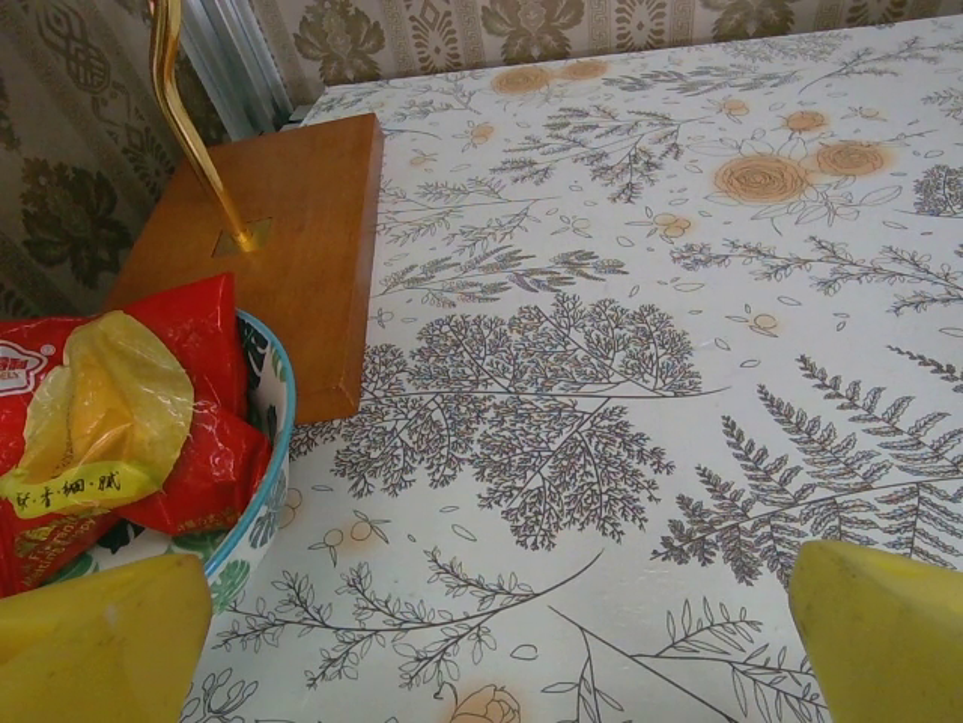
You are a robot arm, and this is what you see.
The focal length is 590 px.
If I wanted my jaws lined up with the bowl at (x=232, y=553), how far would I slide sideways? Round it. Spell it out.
Left by six centimetres
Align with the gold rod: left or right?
Left
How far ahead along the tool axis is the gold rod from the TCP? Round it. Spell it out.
Eighteen centimetres
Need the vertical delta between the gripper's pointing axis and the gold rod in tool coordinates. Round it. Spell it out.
Up by nine centimetres
